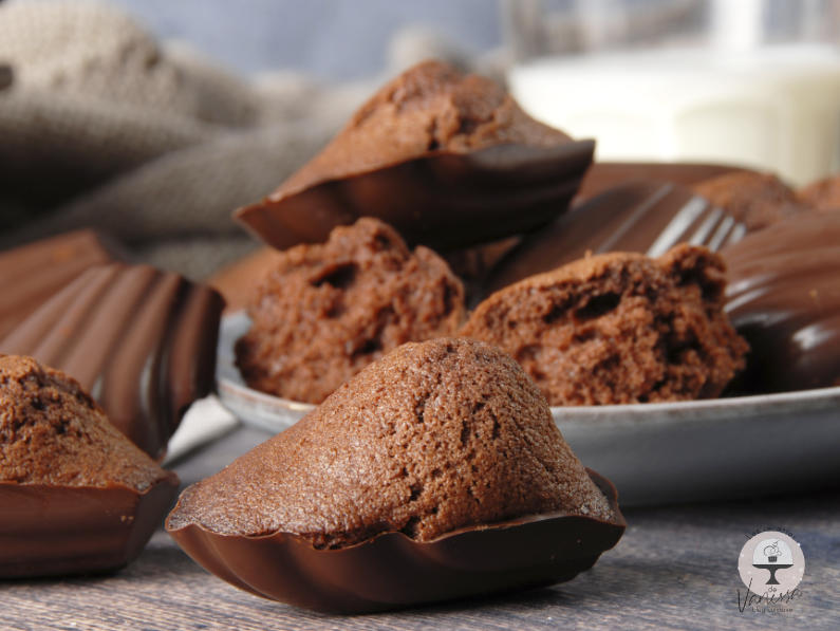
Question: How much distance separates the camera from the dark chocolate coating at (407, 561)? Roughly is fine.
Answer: 9 inches from the camera.

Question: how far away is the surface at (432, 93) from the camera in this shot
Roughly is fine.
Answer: That's 13 inches.

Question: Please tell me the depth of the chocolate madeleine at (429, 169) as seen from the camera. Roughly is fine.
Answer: Its depth is about 12 inches.

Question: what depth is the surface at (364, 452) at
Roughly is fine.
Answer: I'd estimate 9 inches.

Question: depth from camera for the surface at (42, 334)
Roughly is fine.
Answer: Approximately 13 inches.

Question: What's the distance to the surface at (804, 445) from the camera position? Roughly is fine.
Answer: Maybe 11 inches.

